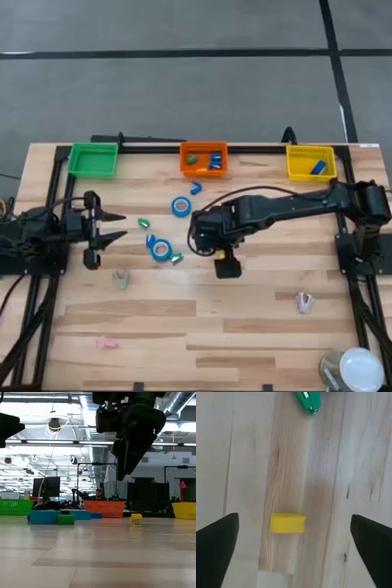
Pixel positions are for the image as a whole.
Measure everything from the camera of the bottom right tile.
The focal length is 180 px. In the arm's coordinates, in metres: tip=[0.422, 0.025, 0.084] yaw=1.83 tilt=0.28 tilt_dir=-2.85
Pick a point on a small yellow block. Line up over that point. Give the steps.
Small yellow block: pixel (288, 522)
Going straight down, the gripper lands at: (289, 500)
Error right in the picture ≈ -0.002 m
Error up in the picture ≈ -0.022 m
Picture right, in the arm's axes = (cos(yaw), sin(yaw)) = (cos(1.83), sin(1.83)) = (-0.256, 0.967)
Picture up, in the arm's axes = (-sin(yaw), cos(yaw)) = (-0.967, -0.256)
Move = error right * picture right + error up * picture up = -0.002 * (-0.256, 0.967) + (-0.022) * (-0.967, -0.256) = (0.022, 0.004) m
Goal = tip + move = (0.422, 0.025) + (0.022, 0.004) = (0.444, 0.029) m
Length of the move = sqrt(0.022^2 + 0.004^2) = 0.022 m
Lined up to begin with (within 0.02 m)? 0.022 >= 0.02, so no
